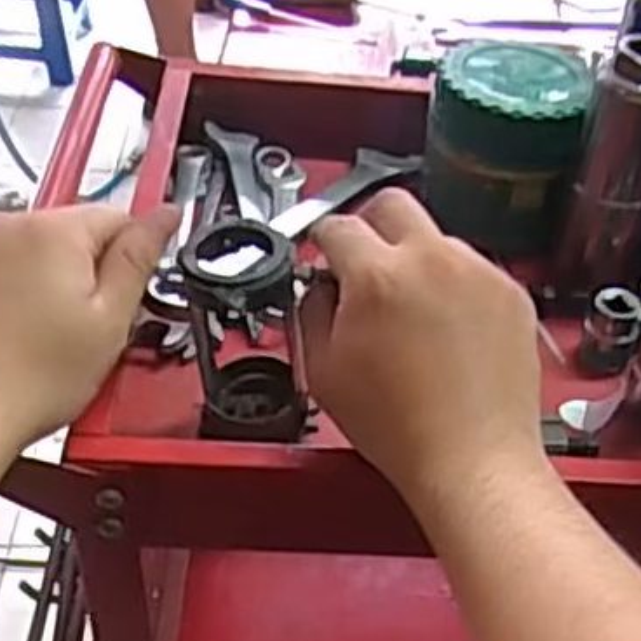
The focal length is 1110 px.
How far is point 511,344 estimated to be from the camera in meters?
0.446

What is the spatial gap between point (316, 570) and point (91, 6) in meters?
1.930

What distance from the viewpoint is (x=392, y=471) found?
1.444 feet

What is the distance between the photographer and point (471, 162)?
662 millimetres

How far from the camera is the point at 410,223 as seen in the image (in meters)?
0.466

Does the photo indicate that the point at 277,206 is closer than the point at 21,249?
No

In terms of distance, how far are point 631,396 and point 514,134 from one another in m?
0.170

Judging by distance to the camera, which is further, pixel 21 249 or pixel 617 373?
pixel 617 373

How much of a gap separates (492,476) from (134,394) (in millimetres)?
240

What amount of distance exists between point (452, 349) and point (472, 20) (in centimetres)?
191.1

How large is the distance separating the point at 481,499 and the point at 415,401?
63 millimetres

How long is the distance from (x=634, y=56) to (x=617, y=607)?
35.0 centimetres

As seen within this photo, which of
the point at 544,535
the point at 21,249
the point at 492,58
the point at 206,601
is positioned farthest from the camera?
the point at 206,601

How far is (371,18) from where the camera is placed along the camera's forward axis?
2.184m

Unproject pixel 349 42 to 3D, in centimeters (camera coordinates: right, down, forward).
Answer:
(5.6, -51.7, 210.9)

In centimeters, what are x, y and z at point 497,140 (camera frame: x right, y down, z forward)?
(10.4, -10.6, 65.4)

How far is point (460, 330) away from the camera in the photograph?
44.2 centimetres

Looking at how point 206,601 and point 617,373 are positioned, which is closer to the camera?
point 617,373

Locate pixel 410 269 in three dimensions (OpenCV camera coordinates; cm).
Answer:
(3.6, -2.0, 44.1)

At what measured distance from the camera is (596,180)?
62.9 centimetres

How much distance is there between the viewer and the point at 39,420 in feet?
1.404

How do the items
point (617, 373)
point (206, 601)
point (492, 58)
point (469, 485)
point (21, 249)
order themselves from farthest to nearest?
point (206, 601), point (492, 58), point (617, 373), point (21, 249), point (469, 485)

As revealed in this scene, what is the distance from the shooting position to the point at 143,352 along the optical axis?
60.2 centimetres
